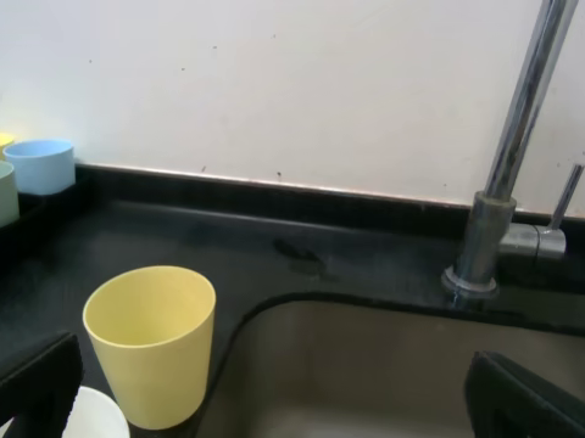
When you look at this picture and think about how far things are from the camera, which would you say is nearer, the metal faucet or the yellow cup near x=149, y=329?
The yellow cup
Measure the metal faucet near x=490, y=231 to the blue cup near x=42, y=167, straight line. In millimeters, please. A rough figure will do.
486 millimeters
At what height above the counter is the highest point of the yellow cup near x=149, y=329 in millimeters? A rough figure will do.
82 millimeters
